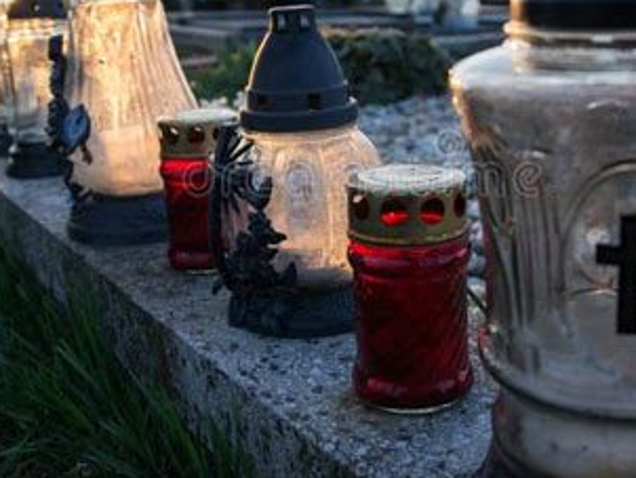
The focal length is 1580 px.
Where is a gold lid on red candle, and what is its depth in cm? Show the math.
Location: (407, 205)
Edges: (348, 205), (466, 203)
Size in the image = sqrt((466 - 348)^2 + (205 - 203)^2) = 118 px
Real size ≈ 6.4 cm
Depth = focal length * real size / size in the image = 1580 * 6.4 / 118 = 85.7 cm
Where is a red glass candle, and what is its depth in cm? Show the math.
Location: (409, 287)
Edges: (405, 165), (413, 411)
Size in the image = sqrt((413 - 405)^2 + (411 - 165)^2) = 246 px
Real size ≈ 13.6 cm
Depth = focal length * real size / size in the image = 1580 * 13.6 / 246 = 87.3 cm
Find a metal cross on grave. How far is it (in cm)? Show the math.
Location: (630, 270)
Edges: (626, 333), (632, 215)
Size in the image = sqrt((632 - 626)^2 + (333 - 215)^2) = 118 px
Real size ≈ 5.1 cm
Depth = focal length * real size / size in the image = 1580 * 5.1 / 118 = 68.3 cm
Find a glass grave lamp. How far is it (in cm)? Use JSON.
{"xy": [116, 85], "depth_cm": 121.6}
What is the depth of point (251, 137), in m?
0.965
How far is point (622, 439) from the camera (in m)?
0.705
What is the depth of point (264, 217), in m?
0.945
